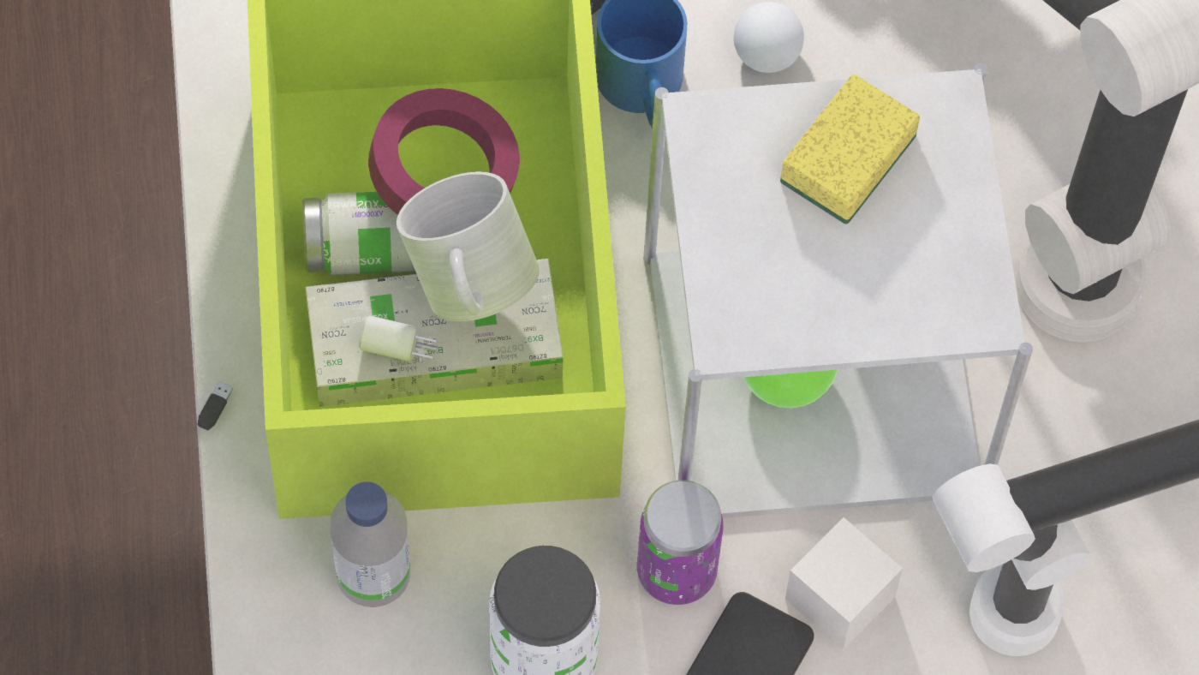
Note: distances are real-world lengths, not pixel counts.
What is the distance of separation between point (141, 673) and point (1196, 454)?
1.208 meters

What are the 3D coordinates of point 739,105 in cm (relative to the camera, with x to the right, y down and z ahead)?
(10.1, -16.7, 264.4)

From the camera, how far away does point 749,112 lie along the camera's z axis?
8.668 ft

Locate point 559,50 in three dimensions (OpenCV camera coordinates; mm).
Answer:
(-32, -228, 2916)

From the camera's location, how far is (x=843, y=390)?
2.837 m

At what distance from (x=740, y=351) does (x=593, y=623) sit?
23.1cm

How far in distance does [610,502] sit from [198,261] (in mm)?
381

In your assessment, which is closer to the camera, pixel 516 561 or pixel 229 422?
pixel 516 561

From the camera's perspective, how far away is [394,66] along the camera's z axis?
2.919 metres

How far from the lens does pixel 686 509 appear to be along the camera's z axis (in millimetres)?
2683

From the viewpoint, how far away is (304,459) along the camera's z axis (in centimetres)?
269.3

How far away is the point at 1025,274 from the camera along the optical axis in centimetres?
285.5

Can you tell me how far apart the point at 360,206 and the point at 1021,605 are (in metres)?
0.592

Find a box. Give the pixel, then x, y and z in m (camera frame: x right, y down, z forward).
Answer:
[462,345], at (-0.105, 0.006, 2.811)

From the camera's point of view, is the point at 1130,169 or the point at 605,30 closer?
the point at 1130,169

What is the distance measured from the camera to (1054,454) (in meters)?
2.828

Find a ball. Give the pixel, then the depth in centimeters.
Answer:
[768,37], 291.8 centimeters

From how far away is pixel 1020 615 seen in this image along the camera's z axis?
2.716m

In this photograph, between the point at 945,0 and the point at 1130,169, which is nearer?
the point at 1130,169
